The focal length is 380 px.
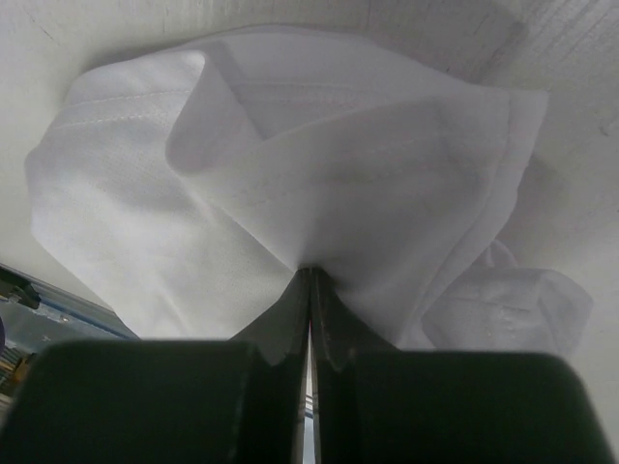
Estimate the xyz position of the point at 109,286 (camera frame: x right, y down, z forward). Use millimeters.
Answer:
(-96, 24, 180)

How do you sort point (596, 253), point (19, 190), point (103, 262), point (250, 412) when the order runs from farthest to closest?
1. point (19, 190)
2. point (103, 262)
3. point (596, 253)
4. point (250, 412)

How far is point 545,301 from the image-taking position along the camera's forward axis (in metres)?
0.132

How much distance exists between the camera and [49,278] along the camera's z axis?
1.195 ft

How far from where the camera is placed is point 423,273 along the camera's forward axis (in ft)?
0.400

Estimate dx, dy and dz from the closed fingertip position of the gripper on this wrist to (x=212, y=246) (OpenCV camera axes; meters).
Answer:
(-0.038, -0.014, 0.003)

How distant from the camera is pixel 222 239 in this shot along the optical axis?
150mm

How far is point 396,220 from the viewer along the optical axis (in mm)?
118

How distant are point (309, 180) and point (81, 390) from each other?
3.72 inches

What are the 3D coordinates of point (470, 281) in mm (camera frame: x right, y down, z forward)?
(59, 16, 138)

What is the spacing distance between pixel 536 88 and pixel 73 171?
156mm

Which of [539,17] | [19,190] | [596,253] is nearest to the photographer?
[539,17]

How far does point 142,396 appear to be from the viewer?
3.0 cm

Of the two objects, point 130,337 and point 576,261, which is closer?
point 576,261

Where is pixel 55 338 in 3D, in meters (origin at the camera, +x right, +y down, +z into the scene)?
(-0.388, 0.155, 0.568)

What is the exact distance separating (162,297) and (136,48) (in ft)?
0.351

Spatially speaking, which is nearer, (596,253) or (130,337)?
(596,253)

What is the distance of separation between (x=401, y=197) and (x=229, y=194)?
0.186ft

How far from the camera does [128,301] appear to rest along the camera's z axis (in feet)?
0.611

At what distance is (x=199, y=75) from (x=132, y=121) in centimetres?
3.3

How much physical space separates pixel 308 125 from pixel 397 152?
0.089ft

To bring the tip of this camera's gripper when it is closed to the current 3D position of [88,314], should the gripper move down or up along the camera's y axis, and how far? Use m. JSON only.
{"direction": "down", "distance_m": 0.069}

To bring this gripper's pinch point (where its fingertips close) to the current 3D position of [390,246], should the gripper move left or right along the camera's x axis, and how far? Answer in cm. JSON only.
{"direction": "right", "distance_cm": 2.7}

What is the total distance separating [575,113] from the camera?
0.099 m

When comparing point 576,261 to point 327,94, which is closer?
point 327,94

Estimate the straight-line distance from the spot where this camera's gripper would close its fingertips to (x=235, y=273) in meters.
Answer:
0.030

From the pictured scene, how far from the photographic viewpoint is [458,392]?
31 mm
